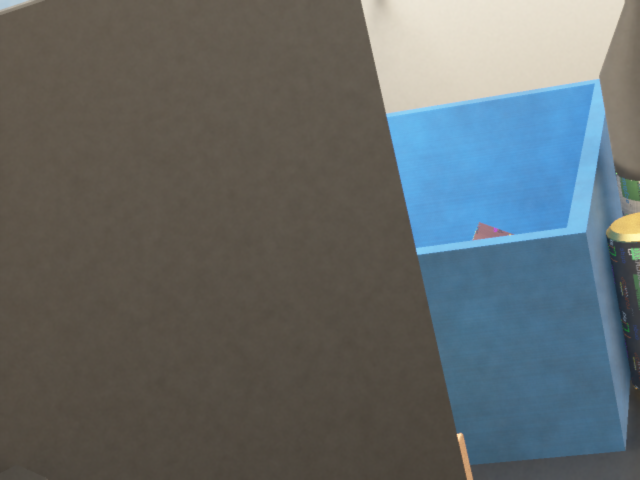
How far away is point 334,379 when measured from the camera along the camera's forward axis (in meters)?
0.699

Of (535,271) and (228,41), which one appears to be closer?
(228,41)

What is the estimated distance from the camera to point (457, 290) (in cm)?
103.9

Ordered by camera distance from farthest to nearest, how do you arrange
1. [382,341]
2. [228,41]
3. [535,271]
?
[535,271]
[382,341]
[228,41]

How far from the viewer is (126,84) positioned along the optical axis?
1.994ft

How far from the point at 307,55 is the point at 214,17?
5.4 cm

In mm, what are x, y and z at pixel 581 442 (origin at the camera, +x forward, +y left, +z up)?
(1062, -189, -146)

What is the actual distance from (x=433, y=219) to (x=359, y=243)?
74.7cm

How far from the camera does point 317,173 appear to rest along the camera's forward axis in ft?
2.226

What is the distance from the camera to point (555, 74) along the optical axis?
2101 mm

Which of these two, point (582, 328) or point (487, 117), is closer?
point (582, 328)

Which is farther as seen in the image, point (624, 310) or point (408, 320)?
point (624, 310)

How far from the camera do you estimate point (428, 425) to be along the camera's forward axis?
0.743 metres

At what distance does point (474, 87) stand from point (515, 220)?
744 millimetres

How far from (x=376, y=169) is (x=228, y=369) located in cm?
12.2

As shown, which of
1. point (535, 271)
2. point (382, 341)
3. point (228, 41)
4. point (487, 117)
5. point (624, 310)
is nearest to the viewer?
point (228, 41)

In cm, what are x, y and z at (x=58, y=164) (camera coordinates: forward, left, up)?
(59.1, 10.5, 3.0)

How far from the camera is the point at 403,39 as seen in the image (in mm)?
2565

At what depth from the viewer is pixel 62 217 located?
595 mm

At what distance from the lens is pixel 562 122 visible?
4.514 ft

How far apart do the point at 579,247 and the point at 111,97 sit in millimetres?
486

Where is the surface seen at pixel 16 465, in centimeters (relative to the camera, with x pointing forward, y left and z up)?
(59.1, 12.2, -9.1)

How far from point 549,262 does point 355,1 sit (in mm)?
384
